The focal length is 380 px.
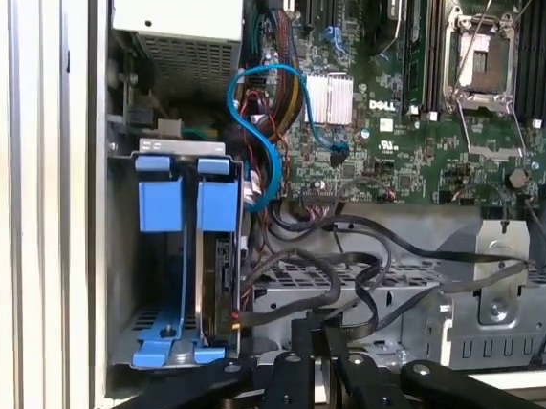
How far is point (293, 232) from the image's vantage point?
0.36m

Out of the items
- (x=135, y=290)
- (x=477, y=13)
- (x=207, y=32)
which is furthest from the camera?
(x=477, y=13)

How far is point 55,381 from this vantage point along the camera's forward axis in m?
0.34

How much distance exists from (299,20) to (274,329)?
26.7 centimetres

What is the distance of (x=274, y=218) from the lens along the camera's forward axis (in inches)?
13.74

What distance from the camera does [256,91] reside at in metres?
0.31

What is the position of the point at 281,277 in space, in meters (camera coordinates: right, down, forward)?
(0.007, 0.058, 0.299)

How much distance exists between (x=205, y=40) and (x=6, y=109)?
234 millimetres

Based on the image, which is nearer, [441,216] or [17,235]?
[17,235]

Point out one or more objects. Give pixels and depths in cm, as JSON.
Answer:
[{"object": "disk", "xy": [219, 269], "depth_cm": 21.2}]

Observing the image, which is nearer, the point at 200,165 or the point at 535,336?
the point at 200,165

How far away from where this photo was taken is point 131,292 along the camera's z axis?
257 mm

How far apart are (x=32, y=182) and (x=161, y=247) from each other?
0.12m

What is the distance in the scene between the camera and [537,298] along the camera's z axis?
0.30 m

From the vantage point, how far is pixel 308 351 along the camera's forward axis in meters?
0.12

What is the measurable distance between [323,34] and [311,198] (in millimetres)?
148

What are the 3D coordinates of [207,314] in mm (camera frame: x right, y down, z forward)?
(-36, 62, 212)

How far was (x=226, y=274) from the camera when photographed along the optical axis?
0.698 ft
